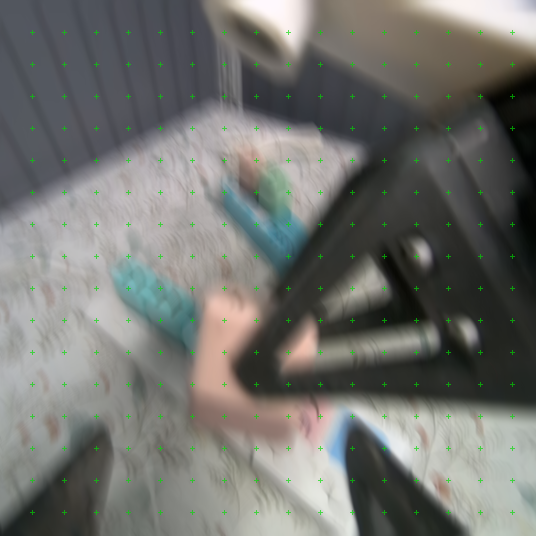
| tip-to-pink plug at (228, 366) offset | Right by 0.2 cm, up by 1.3 cm and forward by 1.7 cm. |
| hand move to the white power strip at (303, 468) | Right by 5.4 cm, down by 12.1 cm and forward by 6.6 cm. |
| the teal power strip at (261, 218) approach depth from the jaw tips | 30.4 cm. |
